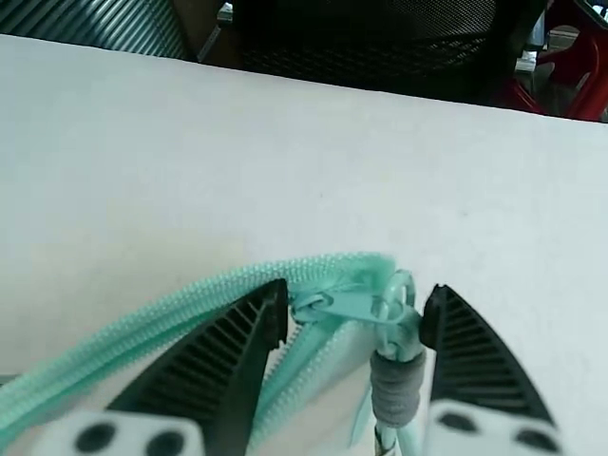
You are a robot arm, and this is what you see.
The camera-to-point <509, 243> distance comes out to 31.5 centimeters.
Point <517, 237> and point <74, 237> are 32.6 centimeters apart.
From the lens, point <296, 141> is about 34.7 centimeters away.
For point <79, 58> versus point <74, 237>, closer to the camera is point <74, 237>.
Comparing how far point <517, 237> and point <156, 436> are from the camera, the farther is point <517, 237>.
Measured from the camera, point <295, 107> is 35.9 centimeters away.
